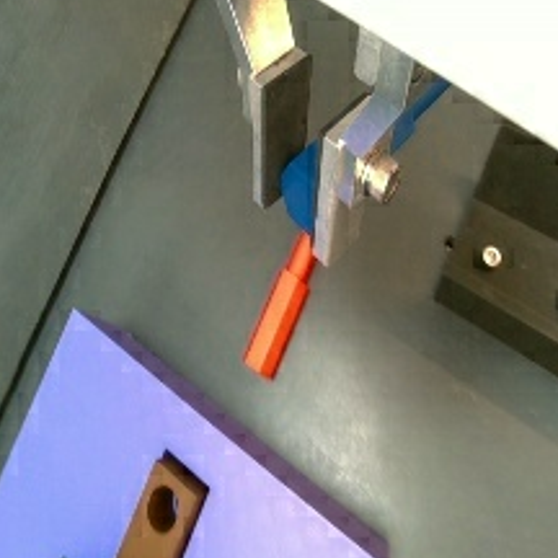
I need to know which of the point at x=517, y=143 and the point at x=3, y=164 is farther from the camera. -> point at x=3, y=164
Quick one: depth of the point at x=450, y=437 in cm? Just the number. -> 25.1
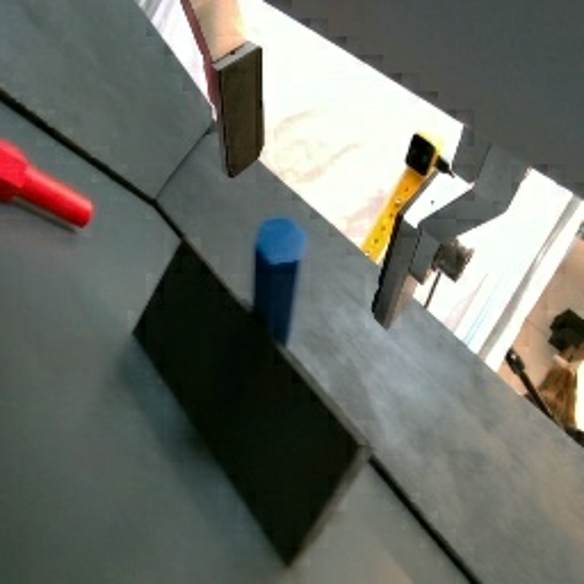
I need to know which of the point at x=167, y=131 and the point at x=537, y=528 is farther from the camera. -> point at x=167, y=131
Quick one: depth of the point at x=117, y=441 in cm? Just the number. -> 12.5
